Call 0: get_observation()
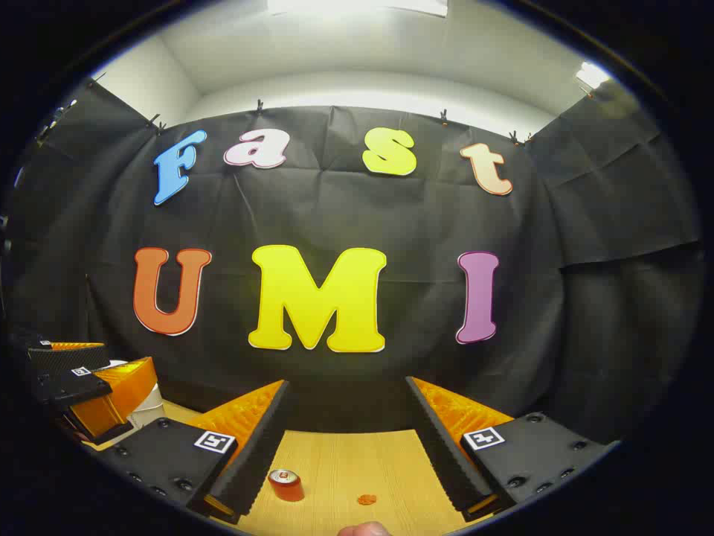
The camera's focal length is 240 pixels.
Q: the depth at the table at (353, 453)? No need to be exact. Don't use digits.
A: forty-eight centimetres
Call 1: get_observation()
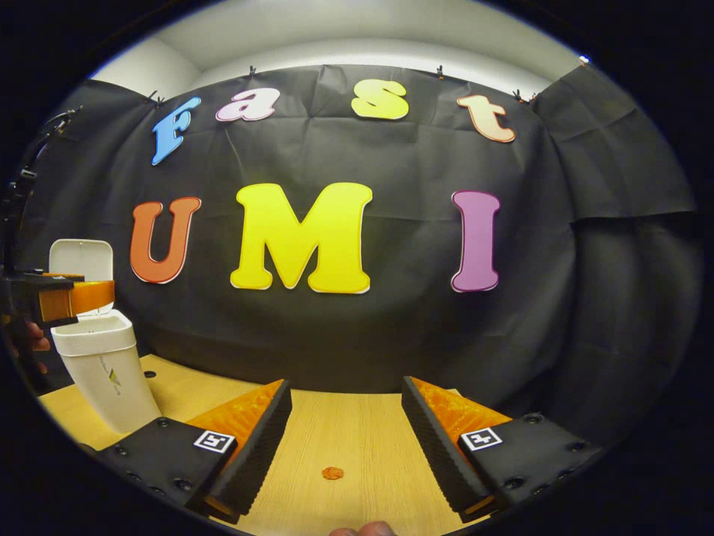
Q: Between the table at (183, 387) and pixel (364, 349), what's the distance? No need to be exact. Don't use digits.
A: fifty-seven centimetres
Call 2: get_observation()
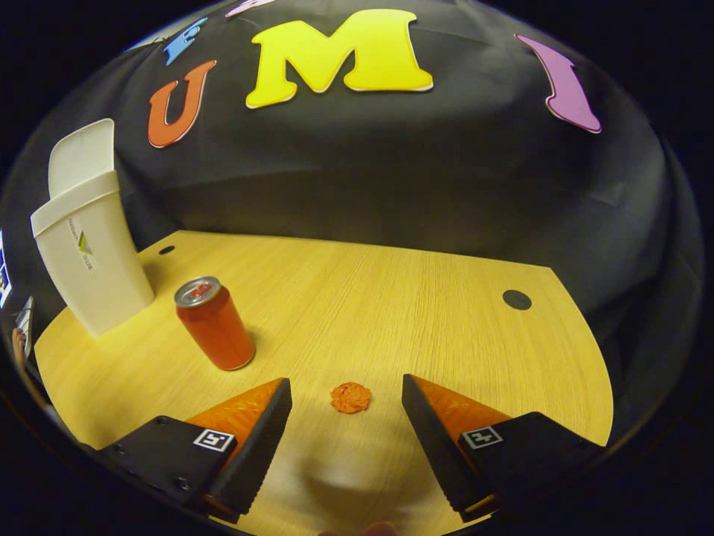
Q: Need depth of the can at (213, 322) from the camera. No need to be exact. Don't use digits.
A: nineteen centimetres
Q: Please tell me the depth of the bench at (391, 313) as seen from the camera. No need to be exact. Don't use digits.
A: thirty-three centimetres
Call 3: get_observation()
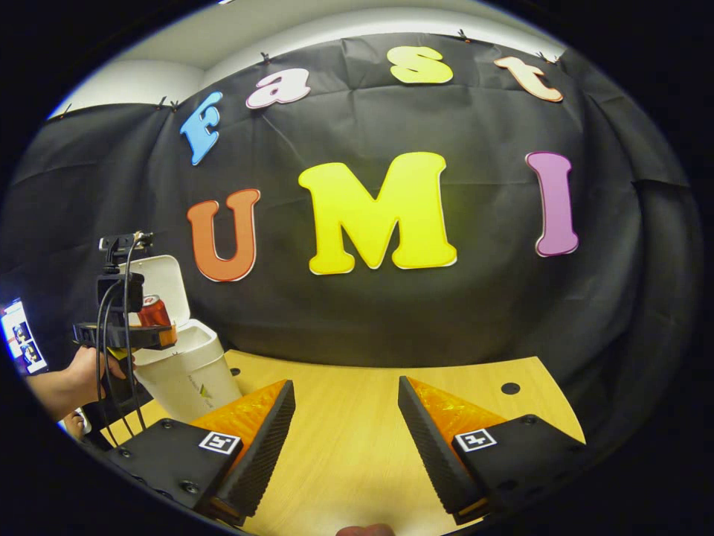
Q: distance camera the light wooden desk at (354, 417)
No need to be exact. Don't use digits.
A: forty-seven centimetres
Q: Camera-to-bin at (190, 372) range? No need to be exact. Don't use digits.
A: thirty-one centimetres
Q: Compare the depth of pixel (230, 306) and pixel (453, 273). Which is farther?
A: pixel (230, 306)
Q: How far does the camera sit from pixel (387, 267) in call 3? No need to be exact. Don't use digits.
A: fifty-seven centimetres
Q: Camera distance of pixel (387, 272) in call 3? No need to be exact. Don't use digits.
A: fifty-seven centimetres
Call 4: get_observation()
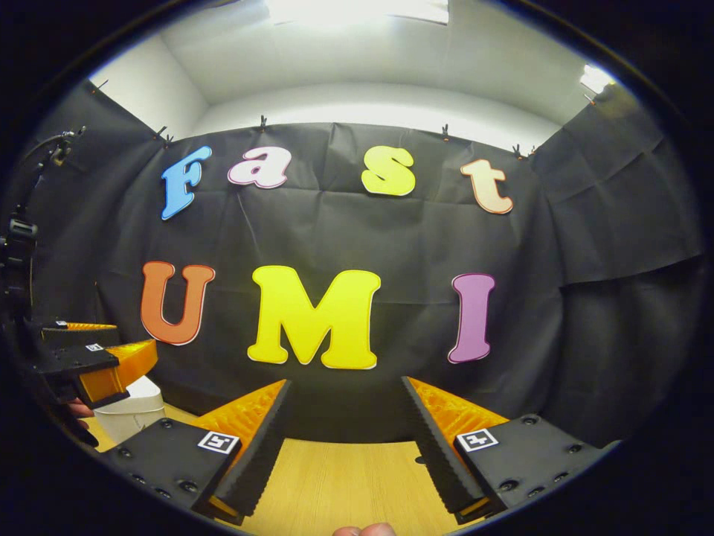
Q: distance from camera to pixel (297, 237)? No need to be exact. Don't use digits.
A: seventy centimetres
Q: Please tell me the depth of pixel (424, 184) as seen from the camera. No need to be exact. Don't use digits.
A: eighty-three centimetres
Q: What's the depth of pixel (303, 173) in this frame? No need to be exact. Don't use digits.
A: eighty-one centimetres
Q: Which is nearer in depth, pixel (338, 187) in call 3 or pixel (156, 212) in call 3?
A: pixel (338, 187) in call 3
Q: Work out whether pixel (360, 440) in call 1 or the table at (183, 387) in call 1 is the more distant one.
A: the table at (183, 387) in call 1
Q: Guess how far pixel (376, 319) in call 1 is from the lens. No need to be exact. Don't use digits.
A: fifty-eight centimetres
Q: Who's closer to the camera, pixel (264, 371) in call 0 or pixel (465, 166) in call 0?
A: pixel (264, 371) in call 0
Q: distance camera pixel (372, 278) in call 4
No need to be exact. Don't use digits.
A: sixty-eight centimetres
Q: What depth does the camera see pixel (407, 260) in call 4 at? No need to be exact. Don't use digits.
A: seventy centimetres
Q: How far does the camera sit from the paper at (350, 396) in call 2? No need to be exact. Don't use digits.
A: twenty-one centimetres
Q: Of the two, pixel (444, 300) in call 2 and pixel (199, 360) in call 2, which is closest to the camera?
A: pixel (199, 360) in call 2
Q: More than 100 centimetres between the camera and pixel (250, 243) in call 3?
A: no
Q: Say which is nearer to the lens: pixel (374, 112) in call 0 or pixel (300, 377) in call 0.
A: pixel (300, 377) in call 0
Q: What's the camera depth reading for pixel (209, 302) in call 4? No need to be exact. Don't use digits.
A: sixty-two centimetres
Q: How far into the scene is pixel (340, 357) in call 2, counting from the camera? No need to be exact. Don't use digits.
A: twenty-six centimetres
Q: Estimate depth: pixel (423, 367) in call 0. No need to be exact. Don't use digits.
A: sixty-one centimetres
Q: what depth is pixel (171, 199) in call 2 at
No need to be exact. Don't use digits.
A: fifty-two centimetres
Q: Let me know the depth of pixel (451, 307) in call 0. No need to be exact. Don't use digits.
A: sixty-four centimetres
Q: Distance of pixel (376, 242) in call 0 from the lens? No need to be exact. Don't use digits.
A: sixty-seven centimetres
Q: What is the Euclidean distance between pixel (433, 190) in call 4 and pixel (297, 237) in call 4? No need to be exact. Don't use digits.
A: fifty-three centimetres
